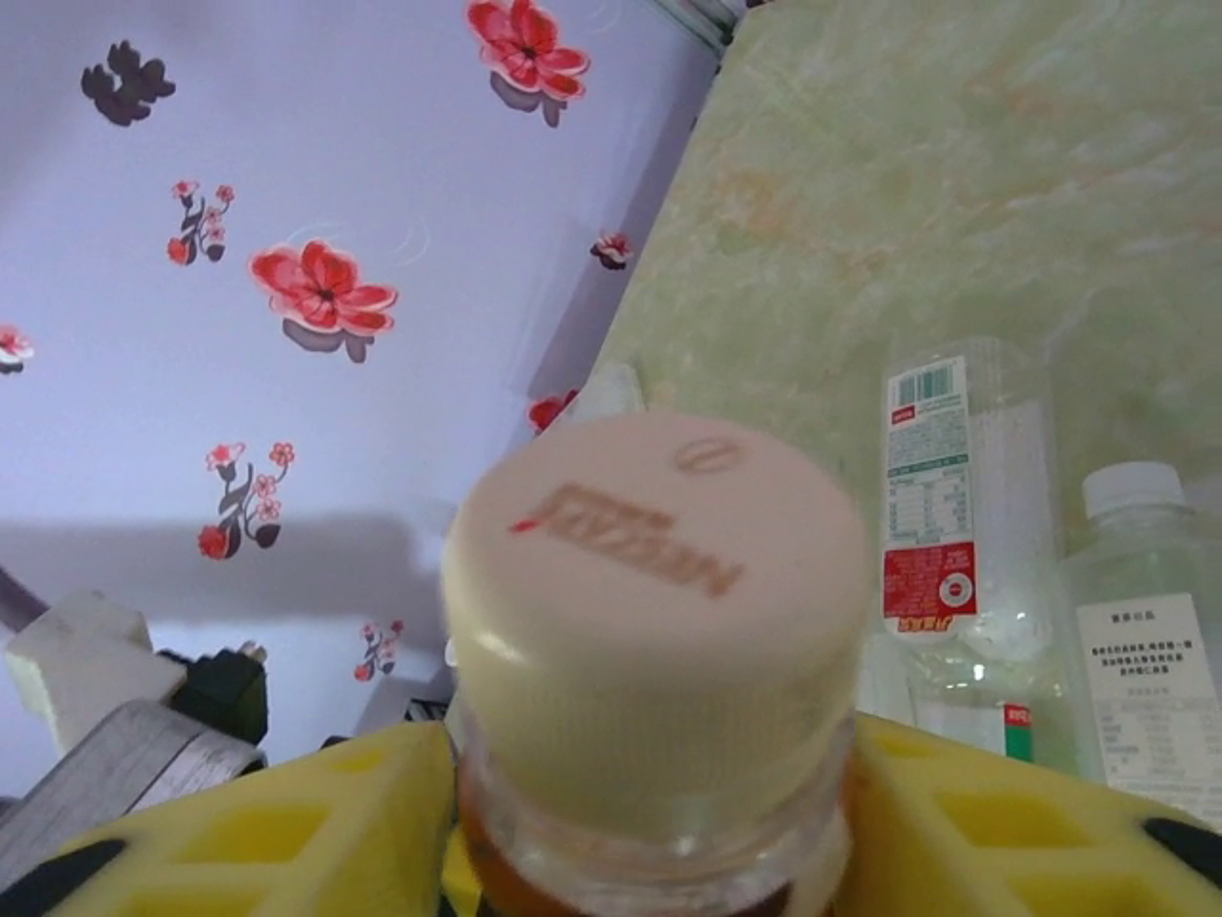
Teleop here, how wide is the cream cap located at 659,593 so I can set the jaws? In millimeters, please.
Approx. 33 millimeters.
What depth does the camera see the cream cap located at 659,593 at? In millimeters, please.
Approx. 57 millimeters.
